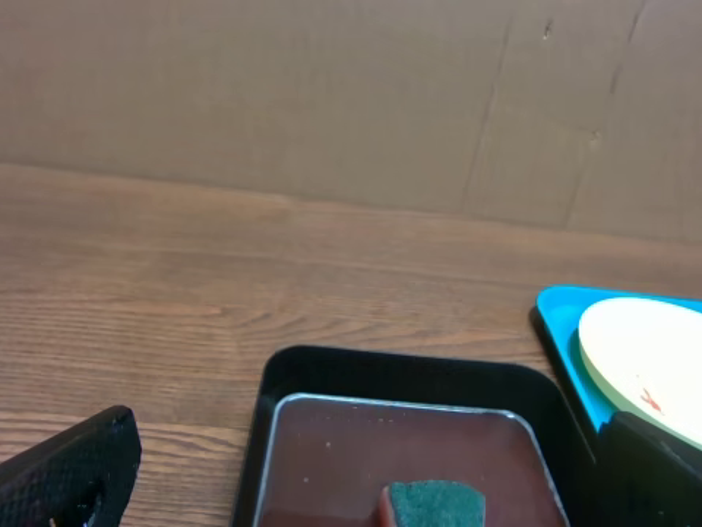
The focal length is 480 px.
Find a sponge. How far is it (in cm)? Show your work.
Location: (421, 504)
Endpoints: (379, 503), (484, 503)
Size in the image = 484 - 379 = 105 px
True size ≈ 5.3 cm
Distance = focal length · true size / size in the image = 480 · 5.3 / 105 = 24.2 cm
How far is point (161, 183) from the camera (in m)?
0.596
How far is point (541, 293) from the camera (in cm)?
46.3
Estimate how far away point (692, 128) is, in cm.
59.0
